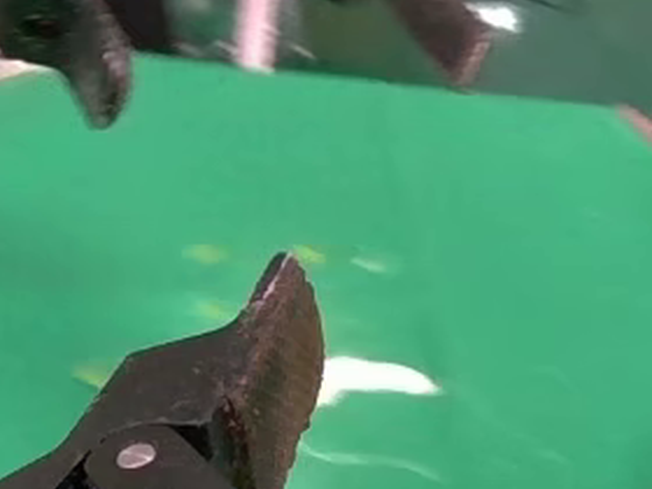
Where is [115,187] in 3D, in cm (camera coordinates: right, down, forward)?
(-13.6, -3.9, 74.3)

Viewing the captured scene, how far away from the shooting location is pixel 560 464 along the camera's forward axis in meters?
0.600

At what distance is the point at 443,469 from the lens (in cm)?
58.8

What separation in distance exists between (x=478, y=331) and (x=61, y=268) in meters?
0.261

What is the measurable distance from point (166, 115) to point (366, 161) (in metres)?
0.152

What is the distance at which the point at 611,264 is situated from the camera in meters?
0.745

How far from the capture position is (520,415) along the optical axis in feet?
2.054

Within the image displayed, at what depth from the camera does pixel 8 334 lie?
637 millimetres

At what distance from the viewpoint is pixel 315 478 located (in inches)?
22.79

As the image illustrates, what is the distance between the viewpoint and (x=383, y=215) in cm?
75.4

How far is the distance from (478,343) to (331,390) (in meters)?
0.105

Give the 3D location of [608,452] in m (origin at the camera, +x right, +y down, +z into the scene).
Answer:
(0.174, 0.130, 0.610)

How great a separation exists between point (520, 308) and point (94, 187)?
29.9cm

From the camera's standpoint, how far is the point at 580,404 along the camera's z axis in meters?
0.639

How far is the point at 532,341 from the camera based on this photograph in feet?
2.207

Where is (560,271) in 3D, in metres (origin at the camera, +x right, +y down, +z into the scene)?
(0.172, 0.020, 0.732)
